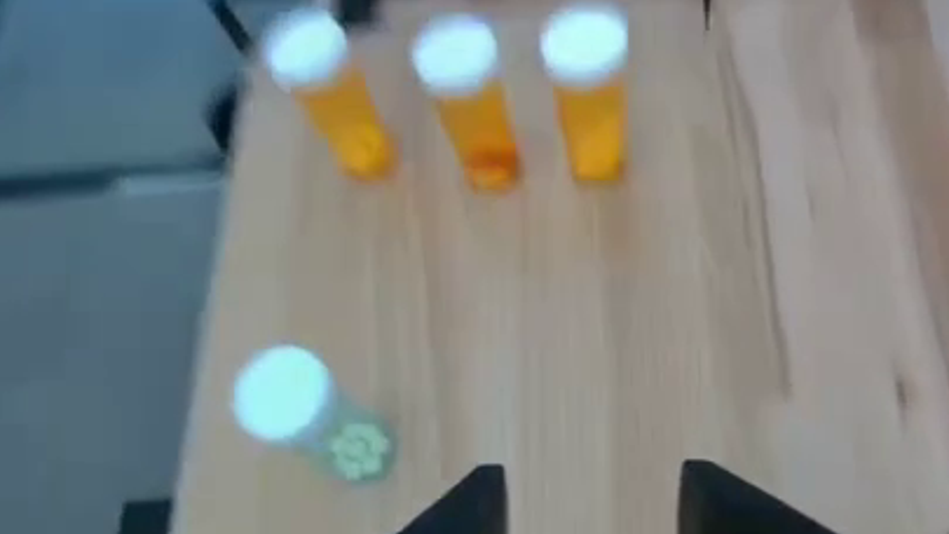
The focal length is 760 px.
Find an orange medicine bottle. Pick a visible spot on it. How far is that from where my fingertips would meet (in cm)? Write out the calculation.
Where the fingertips would meet: pixel (593, 498), depth ≈ 11.0 cm
Orange medicine bottle: pixel (310, 64), depth ≈ 24.3 cm
Ahead = object depth − fingertip depth = 24.3 − 11.0 = 13.3 cm
Right of the fingertips ≈ -7.9 cm
Down from the fingertips ≈ -11.6 cm
Total distance = √(ahead² + right² + down²) = √(13.3² + (-7.9)² + (-11.6)²) = 19.3 cm
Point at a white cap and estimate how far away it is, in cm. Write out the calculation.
Position in the image: (586, 33)
Edge pixels: (542, 44), (626, 44)
Apparent size = 626 − 542 = 84 px
Physical size ≈ 2.5 cm
Depth = focal length × physical size ÷ apparent size = 760 × 2.5 ÷ 84 = 22.6 cm
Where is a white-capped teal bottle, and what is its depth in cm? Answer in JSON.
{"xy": [294, 408], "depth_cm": 19.7}
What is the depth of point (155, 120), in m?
1.635
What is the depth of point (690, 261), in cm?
26.2
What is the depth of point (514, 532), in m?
0.236
